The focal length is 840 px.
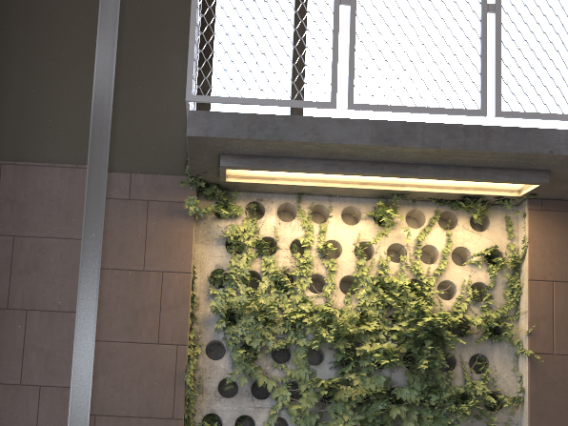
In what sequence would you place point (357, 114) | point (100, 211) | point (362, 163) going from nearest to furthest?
point (100, 211) → point (362, 163) → point (357, 114)

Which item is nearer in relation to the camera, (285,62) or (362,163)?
(362,163)

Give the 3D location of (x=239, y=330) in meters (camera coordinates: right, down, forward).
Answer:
(-0.30, 0.80, 5.71)

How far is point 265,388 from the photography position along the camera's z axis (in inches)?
230

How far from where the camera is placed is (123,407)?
5403 mm

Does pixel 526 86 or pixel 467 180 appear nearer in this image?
pixel 467 180

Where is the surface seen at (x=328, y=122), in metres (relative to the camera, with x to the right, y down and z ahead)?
(0.26, -0.53, 5.17)

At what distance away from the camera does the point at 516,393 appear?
19.0ft

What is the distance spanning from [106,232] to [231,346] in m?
1.17

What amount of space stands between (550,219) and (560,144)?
0.88m

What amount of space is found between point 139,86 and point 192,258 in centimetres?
132

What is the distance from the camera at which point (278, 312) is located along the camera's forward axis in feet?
19.1

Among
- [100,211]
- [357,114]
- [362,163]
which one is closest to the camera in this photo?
[100,211]

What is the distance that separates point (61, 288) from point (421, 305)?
8.07ft

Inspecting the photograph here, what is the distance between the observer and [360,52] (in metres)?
6.46

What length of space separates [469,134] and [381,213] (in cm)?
94

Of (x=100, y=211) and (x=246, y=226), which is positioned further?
(x=246, y=226)

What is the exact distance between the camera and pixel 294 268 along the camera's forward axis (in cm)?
592

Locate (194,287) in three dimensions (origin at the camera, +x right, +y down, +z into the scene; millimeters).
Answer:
(-621, 516, 5807)

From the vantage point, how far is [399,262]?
6198 millimetres

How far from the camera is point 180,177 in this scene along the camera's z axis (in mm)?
5896

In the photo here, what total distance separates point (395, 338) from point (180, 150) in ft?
6.54

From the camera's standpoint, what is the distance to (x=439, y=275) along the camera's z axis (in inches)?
236
